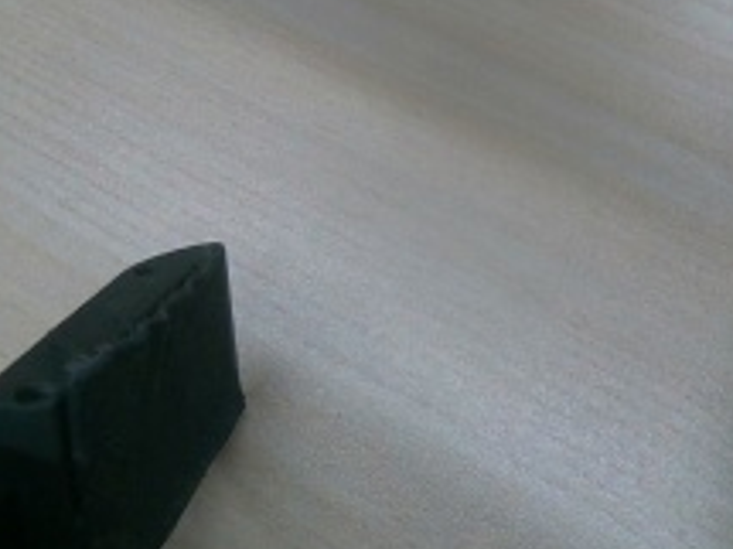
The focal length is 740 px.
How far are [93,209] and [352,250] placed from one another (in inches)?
1.65

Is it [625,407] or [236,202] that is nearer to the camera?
[625,407]

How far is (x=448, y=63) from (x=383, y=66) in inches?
0.44

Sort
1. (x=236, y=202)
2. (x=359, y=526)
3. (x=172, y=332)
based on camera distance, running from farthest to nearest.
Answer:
1. (x=236, y=202)
2. (x=359, y=526)
3. (x=172, y=332)

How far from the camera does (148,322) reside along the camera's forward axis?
72 mm

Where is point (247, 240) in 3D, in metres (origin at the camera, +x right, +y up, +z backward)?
(-0.018, 0.005, -0.117)

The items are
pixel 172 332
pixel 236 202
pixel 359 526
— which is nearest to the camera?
pixel 172 332

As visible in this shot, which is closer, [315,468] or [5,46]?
[315,468]

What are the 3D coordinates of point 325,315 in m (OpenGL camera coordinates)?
(-0.006, -0.006, -0.110)

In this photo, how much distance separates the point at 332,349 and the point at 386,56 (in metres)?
0.054

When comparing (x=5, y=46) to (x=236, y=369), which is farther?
(x=5, y=46)

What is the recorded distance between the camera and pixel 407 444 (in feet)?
0.331

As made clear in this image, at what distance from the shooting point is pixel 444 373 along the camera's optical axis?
104 mm

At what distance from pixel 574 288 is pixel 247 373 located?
0.048 m

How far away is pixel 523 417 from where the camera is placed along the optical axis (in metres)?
0.100

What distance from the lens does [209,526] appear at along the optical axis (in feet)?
0.327

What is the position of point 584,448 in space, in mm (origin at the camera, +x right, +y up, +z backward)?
(29, -23, -98)

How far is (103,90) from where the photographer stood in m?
0.132

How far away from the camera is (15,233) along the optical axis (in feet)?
0.400

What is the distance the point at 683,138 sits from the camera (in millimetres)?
115

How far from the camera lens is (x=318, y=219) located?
117 mm

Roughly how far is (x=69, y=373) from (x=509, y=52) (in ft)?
0.302

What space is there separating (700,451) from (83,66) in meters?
0.118
